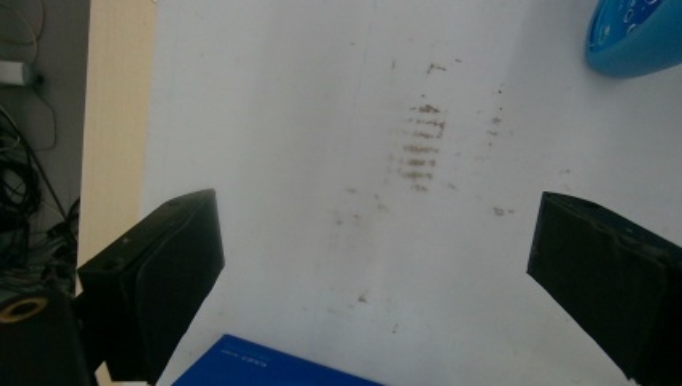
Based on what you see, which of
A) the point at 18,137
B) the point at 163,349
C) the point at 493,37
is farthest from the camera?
the point at 18,137

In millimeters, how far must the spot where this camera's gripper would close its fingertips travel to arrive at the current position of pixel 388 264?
214

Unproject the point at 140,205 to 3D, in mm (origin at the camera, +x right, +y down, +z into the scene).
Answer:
(-209, 12, 362)

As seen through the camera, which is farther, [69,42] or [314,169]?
[69,42]

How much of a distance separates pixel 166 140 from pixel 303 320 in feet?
0.732

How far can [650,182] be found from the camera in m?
0.267

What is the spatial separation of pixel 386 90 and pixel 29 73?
4.702 feet

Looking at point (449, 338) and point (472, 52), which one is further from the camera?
point (449, 338)

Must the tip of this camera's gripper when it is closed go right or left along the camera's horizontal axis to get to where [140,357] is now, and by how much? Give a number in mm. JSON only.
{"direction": "left", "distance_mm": 47}

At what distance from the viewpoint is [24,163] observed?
1228mm

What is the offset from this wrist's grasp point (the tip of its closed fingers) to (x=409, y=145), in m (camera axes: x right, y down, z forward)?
(0.048, -0.048, 0.185)

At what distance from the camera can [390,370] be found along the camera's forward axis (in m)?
0.332

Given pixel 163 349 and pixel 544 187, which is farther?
pixel 544 187

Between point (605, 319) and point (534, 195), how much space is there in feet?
0.796

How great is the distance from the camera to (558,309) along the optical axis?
0.293 m

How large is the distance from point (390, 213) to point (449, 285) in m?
0.083

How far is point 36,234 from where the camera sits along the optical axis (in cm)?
126.9

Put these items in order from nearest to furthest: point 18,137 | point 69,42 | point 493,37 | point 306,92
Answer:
point 493,37 → point 306,92 → point 69,42 → point 18,137

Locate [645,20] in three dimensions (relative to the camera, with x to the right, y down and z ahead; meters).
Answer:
(0.168, -0.095, 0.191)

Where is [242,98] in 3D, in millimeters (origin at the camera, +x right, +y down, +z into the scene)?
(-92, -87, 322)

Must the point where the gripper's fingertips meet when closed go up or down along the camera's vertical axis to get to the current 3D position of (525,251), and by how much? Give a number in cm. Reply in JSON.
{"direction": "down", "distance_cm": 4.2}

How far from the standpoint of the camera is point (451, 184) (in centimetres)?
29.6

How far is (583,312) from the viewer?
2.88 inches

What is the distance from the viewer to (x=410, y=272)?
1.029 ft

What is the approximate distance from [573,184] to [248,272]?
0.299 metres

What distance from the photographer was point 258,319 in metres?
0.352
